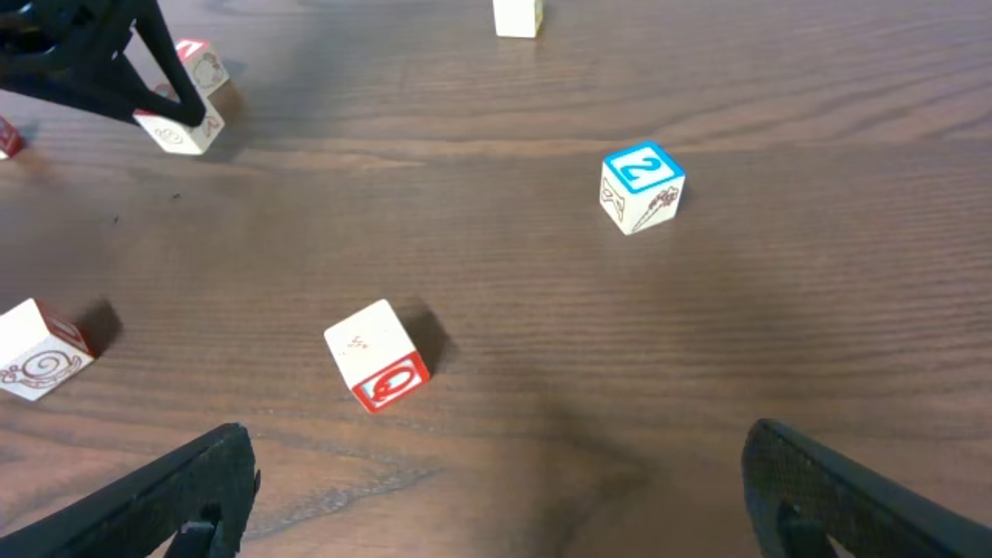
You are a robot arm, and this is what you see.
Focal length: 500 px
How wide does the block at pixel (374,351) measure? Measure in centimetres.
3.0 cm
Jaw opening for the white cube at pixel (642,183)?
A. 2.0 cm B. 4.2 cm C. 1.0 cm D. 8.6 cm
B.
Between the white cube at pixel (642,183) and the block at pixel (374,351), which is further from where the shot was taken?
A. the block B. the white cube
B.
